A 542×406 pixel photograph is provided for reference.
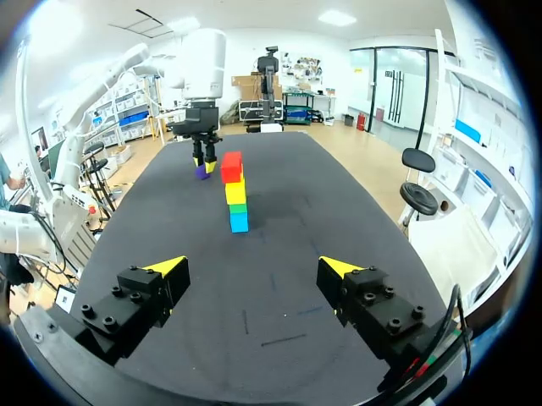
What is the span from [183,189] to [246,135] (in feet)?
1.467

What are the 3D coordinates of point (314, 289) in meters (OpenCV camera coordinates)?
(0.080, 0.135, 0.225)

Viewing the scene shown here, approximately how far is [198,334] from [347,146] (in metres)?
3.369

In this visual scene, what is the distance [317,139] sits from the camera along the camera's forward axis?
310.5cm

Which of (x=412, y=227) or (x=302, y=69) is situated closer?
(x=412, y=227)

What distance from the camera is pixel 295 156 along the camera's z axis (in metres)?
0.585

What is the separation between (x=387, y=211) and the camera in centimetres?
147.5

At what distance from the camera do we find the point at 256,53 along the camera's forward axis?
3223 mm

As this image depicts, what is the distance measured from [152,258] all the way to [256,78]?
4061 mm

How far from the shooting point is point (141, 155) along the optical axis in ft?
9.110

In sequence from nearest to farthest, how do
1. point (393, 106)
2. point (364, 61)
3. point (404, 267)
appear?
point (404, 267)
point (393, 106)
point (364, 61)

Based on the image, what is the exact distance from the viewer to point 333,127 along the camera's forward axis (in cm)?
396.4

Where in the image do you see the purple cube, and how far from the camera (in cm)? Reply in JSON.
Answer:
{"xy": [201, 172], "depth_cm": 46.8}

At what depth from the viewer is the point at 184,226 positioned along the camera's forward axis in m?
0.334

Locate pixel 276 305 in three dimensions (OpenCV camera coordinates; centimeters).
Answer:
(2.3, 14.8, 21.0)

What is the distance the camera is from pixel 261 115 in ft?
11.848

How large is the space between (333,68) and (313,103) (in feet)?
4.187

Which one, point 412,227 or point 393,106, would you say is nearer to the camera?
point 412,227
